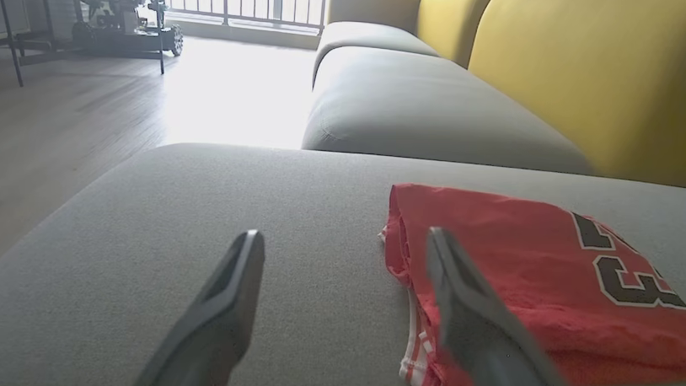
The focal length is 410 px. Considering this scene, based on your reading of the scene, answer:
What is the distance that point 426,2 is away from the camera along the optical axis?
2663 mm

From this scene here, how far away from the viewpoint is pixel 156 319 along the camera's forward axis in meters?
0.270

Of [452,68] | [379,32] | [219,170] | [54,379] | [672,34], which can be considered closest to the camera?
[54,379]

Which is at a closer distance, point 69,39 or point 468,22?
point 468,22

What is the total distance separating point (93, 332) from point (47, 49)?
3145 mm

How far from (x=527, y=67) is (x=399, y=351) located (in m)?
1.201

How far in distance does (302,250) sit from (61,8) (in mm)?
3297

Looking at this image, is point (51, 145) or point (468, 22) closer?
point (51, 145)

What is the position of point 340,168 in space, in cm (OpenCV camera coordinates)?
(-0.3, -3.1, 51.2)

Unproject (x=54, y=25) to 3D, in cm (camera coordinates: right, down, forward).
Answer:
(-191.2, -111.4, 271.2)

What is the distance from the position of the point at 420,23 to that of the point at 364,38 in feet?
3.062

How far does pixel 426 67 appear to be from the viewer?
137.5 cm

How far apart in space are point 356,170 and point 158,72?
2387 mm

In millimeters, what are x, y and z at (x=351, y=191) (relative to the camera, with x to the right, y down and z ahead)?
(11, -1, 451)

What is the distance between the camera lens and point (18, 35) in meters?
2.456

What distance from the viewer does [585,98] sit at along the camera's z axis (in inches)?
36.90

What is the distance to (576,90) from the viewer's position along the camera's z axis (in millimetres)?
973

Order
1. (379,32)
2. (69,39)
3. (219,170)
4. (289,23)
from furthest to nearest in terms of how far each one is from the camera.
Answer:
(289,23) > (69,39) > (379,32) > (219,170)

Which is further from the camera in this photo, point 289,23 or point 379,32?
point 289,23

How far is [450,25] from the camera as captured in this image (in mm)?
2057

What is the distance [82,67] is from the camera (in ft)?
8.045

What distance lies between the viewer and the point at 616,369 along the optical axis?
258mm

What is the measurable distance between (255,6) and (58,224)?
159.84 inches
